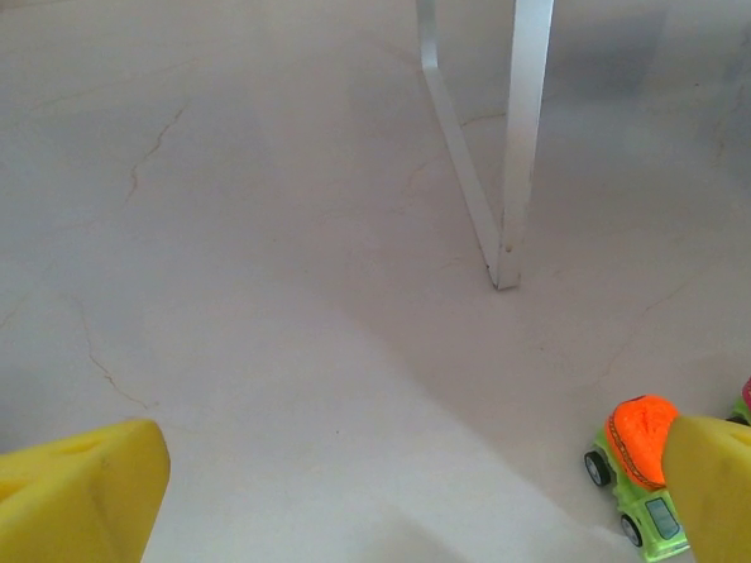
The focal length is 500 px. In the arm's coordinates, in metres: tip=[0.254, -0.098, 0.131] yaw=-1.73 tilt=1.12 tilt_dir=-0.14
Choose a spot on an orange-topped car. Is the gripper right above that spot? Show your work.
Orange-topped car: at (639, 463)
Spot straight below the gripper: (431, 548)
Error right in the picture ≈ 0.073 m
Error up in the picture ≈ 0.019 m
Picture right, in the arm's axes = (cos(yaw), sin(yaw)) = (cos(-1.73), sin(-1.73)) = (-0.159, -0.987)
Picture up, in the arm's axes = (-sin(yaw), cos(yaw)) = (0.987, -0.159)
Move = error right × picture right + error up × picture up = 0.073 × (-0.159, -0.987) + 0.019 × (0.987, -0.159) = (0.007, -0.075) m
Target = tip + move = (0.254, -0.098) + (0.007, -0.075) = (0.261, -0.173) m
Length of the move = √(0.007² + (-0.075)²) = 0.075 m
Lined up (within 0.02 m)? 0.075 ≥ 0.02, so no
